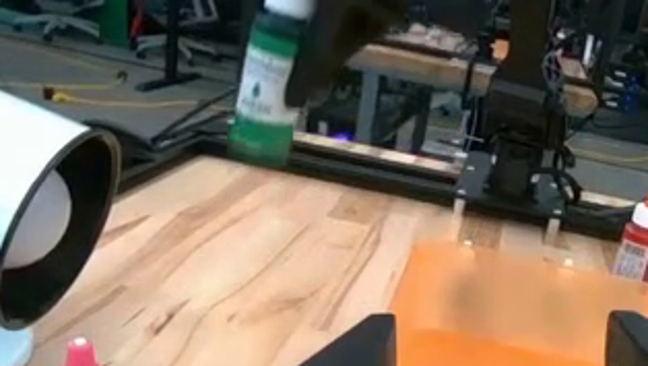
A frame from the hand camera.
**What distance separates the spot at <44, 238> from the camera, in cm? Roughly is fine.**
Depth: 36 cm.

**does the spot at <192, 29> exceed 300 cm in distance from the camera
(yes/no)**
yes

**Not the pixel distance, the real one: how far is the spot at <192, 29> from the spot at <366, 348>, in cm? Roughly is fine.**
roughly 459 cm

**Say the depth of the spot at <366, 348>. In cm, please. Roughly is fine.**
I'd estimate 9 cm.

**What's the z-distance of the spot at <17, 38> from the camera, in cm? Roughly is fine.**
Close to 460 cm.

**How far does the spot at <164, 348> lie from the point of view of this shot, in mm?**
It's about 430 mm away.

